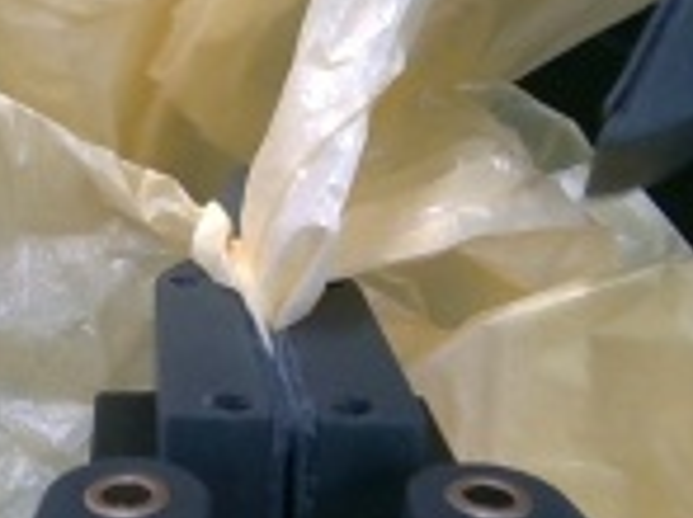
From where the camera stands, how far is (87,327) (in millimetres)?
141

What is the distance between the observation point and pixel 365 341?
0.360ft

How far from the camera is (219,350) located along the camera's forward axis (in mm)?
101

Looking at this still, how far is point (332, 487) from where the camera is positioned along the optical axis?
0.295ft

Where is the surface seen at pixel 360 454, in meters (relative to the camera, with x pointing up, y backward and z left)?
(-0.017, -0.090, -0.001)

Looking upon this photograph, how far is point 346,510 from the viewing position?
9.1 centimetres

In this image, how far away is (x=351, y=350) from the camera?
105 mm

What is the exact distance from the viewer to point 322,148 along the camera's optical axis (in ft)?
0.376

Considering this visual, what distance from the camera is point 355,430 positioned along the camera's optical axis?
90 millimetres

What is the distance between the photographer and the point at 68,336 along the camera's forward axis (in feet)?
0.461
